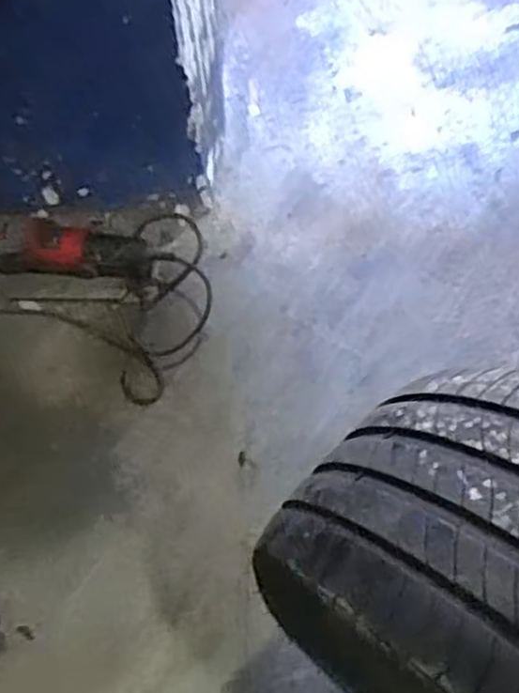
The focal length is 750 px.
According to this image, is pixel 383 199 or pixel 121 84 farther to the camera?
pixel 383 199

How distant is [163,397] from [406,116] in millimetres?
644

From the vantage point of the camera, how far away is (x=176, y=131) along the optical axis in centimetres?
106.5

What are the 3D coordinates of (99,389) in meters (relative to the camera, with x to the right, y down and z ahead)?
(-0.224, 0.064, 1.085)

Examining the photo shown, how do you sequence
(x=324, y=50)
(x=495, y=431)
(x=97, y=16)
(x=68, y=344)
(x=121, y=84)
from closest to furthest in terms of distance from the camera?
1. (x=495, y=431)
2. (x=97, y=16)
3. (x=121, y=84)
4. (x=68, y=344)
5. (x=324, y=50)

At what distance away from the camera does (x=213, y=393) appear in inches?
42.33

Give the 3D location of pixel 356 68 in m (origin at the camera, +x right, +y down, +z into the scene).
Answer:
(0.173, -0.479, 1.362)

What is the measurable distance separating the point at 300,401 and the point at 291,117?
52.0cm

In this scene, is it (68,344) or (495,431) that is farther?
(68,344)

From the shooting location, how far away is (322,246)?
118.6 centimetres

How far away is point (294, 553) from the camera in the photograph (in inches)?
18.94

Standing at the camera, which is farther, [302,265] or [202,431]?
[302,265]

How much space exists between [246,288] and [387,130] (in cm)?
38.9

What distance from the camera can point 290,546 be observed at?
0.494 meters

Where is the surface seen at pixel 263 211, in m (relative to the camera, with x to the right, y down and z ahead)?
(0.009, -0.207, 1.212)

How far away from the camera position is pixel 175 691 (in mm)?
894

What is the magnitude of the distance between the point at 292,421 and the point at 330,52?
0.706m

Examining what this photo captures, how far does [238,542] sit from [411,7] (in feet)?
3.396

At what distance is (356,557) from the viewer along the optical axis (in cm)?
42.4

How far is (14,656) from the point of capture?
0.910 meters

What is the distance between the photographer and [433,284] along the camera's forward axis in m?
1.147

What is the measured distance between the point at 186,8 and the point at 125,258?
0.337 m

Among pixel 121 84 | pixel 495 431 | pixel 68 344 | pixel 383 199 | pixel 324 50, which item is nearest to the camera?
pixel 495 431
